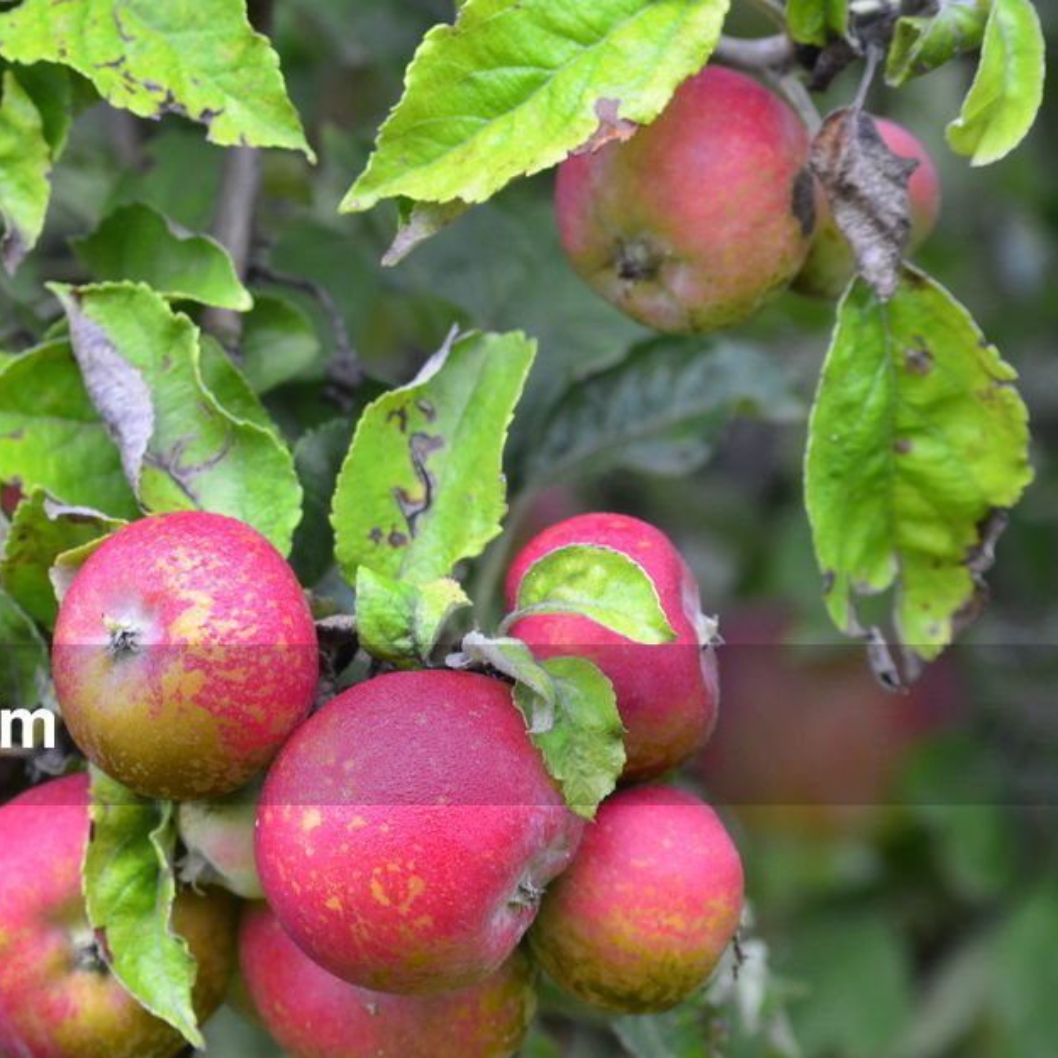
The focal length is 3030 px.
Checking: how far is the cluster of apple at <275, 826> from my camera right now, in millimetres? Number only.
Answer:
514
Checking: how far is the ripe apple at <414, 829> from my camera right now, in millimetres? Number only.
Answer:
502
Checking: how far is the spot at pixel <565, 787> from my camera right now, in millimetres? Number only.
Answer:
508
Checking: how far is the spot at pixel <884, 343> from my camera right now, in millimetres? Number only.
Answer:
571
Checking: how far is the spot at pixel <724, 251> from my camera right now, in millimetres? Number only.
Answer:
568
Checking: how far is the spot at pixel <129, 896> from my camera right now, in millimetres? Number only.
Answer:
533
